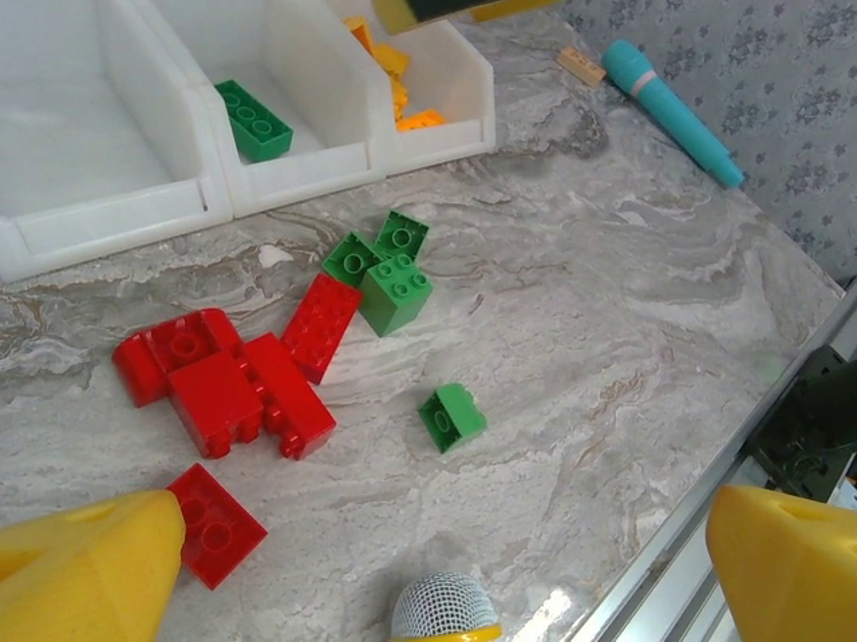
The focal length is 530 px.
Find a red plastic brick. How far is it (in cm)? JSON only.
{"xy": [323, 317], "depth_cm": 31.6}
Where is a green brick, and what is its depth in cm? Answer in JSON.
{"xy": [394, 288], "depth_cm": 31.9}
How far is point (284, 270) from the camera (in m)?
0.35
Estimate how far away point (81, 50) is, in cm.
35.3
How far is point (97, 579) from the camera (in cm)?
7.3
